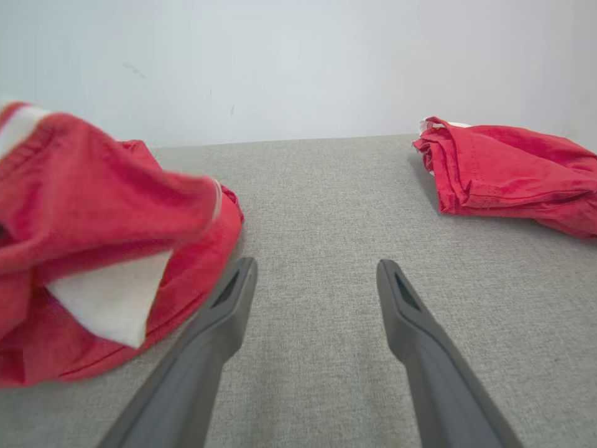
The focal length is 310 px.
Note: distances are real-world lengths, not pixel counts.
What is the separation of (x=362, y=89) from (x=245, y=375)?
548mm

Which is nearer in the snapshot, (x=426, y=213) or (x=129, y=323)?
(x=129, y=323)

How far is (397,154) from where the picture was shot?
354 mm

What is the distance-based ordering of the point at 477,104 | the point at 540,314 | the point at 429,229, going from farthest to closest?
1. the point at 477,104
2. the point at 429,229
3. the point at 540,314

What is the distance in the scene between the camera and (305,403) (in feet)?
0.463

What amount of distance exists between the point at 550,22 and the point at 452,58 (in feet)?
0.601

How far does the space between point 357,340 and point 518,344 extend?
0.287ft

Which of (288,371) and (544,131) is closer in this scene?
(288,371)

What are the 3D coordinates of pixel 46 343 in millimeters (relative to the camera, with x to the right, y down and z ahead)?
(-107, 50, 133)

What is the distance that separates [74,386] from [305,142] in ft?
1.102

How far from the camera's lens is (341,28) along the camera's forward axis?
512mm

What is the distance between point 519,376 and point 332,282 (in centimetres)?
10.9

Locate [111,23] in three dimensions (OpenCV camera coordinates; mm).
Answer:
(-310, -331, 512)

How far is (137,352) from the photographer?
0.162 meters

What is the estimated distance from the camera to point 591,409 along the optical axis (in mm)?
129

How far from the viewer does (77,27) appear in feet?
1.687

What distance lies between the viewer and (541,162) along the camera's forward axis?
22.4cm

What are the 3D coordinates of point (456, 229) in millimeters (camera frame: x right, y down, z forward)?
(122, 5, 229)

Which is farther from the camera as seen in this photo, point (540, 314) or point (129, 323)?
point (540, 314)

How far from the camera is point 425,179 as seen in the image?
0.296 metres

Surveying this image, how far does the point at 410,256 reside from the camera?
20.8 cm

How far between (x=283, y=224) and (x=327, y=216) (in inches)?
1.42

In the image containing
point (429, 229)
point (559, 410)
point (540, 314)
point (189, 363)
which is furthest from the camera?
point (429, 229)
